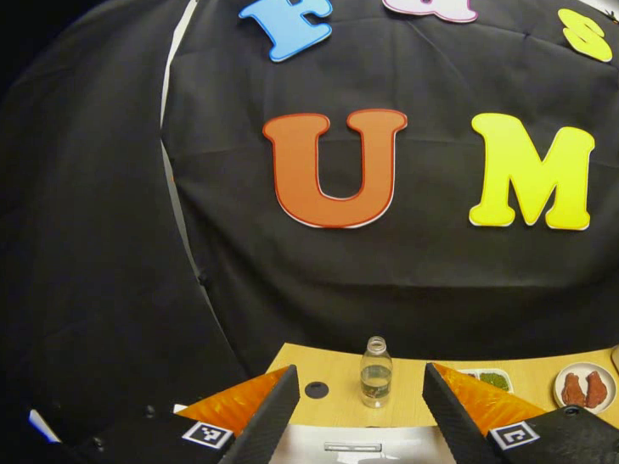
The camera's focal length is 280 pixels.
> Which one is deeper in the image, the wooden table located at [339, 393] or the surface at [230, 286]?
the surface at [230, 286]
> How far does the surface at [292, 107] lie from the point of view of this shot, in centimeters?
56.8 cm
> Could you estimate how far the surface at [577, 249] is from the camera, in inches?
15.9 in
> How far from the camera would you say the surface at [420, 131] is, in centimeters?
50.5 cm
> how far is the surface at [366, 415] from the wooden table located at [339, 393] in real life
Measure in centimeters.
8.6 cm
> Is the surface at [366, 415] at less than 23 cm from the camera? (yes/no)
no
